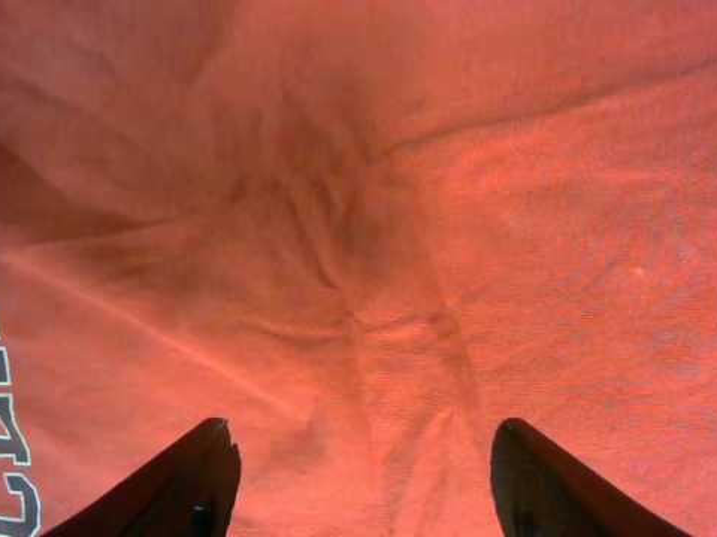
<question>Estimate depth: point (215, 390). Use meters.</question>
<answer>I'd say 0.184 meters.</answer>
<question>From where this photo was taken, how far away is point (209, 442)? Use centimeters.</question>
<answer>8.3 centimeters from the camera.</answer>
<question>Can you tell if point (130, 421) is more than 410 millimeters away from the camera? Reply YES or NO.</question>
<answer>NO</answer>
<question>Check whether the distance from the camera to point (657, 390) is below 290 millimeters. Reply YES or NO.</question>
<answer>YES</answer>
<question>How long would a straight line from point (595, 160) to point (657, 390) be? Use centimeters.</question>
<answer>~7.2 centimeters</answer>
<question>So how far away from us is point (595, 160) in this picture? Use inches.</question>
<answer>That's 5.6 inches.</answer>
